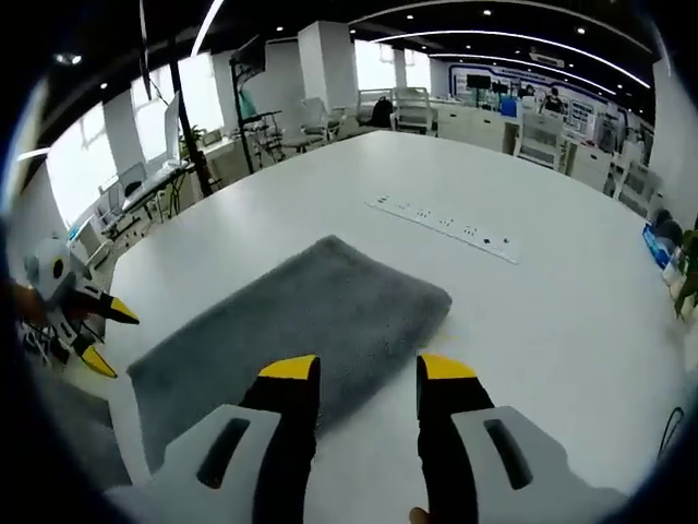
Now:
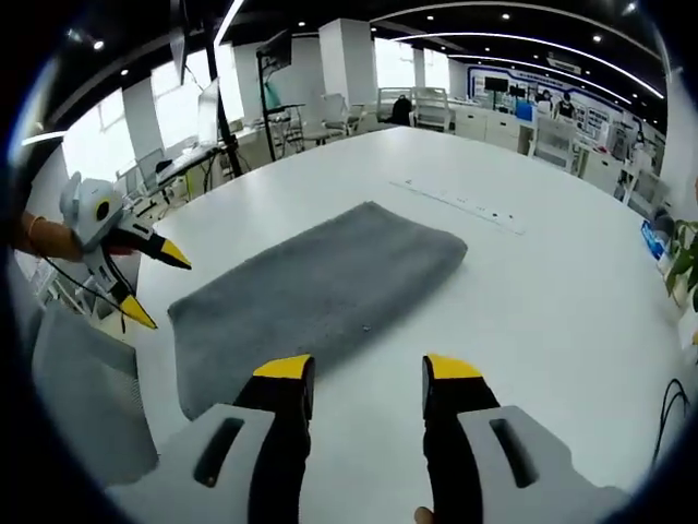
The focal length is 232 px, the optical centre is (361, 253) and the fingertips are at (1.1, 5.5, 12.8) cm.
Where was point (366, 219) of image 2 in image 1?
[327, 263]
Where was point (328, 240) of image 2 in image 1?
[283, 293]
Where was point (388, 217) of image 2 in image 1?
[353, 259]
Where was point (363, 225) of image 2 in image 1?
[323, 272]
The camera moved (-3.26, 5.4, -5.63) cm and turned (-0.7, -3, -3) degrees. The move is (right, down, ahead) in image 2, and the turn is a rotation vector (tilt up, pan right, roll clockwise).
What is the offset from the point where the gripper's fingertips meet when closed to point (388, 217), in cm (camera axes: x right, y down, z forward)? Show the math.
In image 1: (353, 259)
Lens distortion: small
With the camera's turn undone = (353, 259) rotated by (0.7, 3, 3) degrees = (365, 256)
Parallax in y = 256 - 217 = 39 px
Pixels from centre = 256 - 253 = 3 px
Depth = (focal length · move down - pixels from centre · move ahead) / parallax = (232 · 5.4 - 3 · (-5.63)) / 39 = (1252.8 - (-16.89)) / 39 = 1269.69 / 39 = 32.6 cm
Right of the camera ≈ 4.0 cm
Down from the camera ≈ -5.2 cm
From the fingertips = (right, down, depth) - fingertips = (4.0, -5.2, 32.6) - (1.1, 5.5, 12.8) = (2.9, -10.7, 19.8) cm
Between the fingers? no
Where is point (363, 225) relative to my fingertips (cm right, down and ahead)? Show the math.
In image 1: (323, 272)
Lens distortion: small
With the camera's turn undone = (323, 272) rotated by (0.7, 3, 3) degrees = (335, 267)
Parallax in y = 267 - 225 = 42 px
Pixels from centre = 267 - 253 = 14 px
Depth = (focal length · move down - pixels from centre · move ahead) / parallax = (232 · 5.4 - 14 · (-5.63)) / 42 = (1252.8 - (-78.82)) / 42 = 1331.62 / 42 = 31.7 cm
Right of the camera = (x - centre x) · depth / focal length = (363 - 361) · 31.7 / 232 = 0.3 cm
Down from the camera = (y - centre y) · depth / focal length = (225 - 253) · 31.7 / 232 = -3.8 cm
From the fingertips = (right, down, depth) - fingertips = (0.3, -3.8, 31.7) - (1.1, 5.5, 12.8) = (-0.8, -9.3, 18.9) cm
Between the fingers? no
